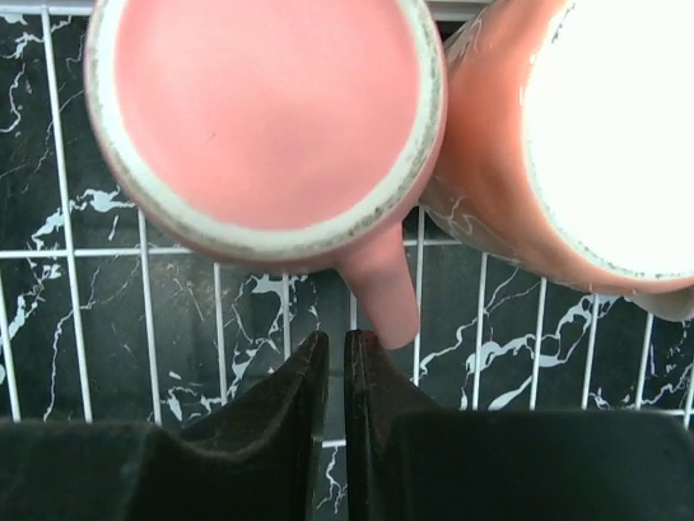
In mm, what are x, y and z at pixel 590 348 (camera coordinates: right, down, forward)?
(116, 42, 232)

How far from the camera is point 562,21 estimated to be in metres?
0.098

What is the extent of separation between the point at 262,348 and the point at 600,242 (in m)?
0.172

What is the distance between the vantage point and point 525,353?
25.5cm

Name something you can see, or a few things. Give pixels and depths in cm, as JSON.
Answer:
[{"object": "peach mug", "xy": [632, 125], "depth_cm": 10.2}, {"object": "pink mug", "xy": [269, 99], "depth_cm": 8.2}]

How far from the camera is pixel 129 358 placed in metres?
0.236

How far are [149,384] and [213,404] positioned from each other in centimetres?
3.1

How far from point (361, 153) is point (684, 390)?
27.6 centimetres

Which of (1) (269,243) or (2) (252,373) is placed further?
(2) (252,373)

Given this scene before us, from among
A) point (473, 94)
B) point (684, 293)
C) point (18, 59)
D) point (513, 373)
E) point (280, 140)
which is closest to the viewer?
point (280, 140)

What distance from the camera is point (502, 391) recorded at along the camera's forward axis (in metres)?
0.258

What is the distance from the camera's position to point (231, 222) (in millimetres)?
84

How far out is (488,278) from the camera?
0.247m

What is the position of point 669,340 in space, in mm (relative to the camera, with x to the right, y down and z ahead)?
(175, 43, 262)

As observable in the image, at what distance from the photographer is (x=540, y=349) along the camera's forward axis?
0.838ft

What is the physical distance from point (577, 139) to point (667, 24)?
28 mm

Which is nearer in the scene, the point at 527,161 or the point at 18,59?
the point at 527,161

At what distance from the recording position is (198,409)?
0.798 feet
